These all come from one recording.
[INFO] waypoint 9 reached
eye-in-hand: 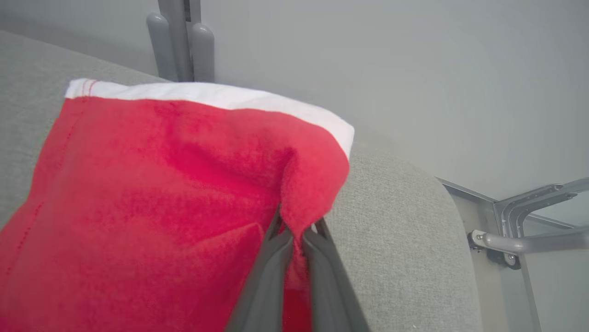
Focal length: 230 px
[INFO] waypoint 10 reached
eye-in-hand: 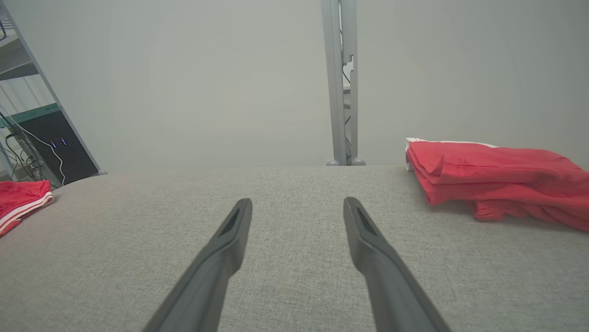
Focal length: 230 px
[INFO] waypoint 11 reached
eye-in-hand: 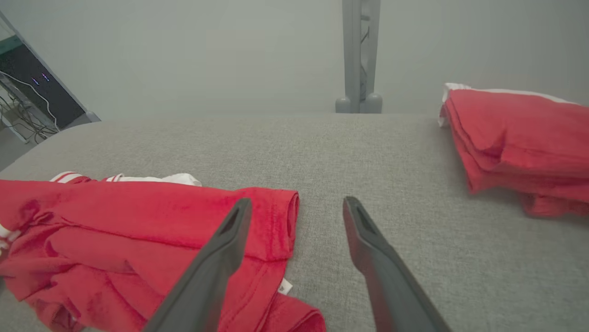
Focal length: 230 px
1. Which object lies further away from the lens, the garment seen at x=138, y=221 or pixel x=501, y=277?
the garment seen at x=138, y=221
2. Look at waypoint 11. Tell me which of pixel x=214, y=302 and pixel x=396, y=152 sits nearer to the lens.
pixel x=214, y=302
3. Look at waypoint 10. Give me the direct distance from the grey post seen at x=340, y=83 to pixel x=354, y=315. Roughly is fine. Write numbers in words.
twenty-one inches
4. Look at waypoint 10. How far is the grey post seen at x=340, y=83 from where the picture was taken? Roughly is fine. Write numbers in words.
twenty-two inches
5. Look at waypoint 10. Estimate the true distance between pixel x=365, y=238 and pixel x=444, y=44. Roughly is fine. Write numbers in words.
twenty-three inches
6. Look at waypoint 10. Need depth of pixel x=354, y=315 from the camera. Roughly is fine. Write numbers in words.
six inches
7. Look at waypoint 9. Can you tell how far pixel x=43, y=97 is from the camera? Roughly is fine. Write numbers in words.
seven inches
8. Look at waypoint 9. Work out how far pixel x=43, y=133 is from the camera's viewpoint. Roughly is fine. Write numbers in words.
six inches
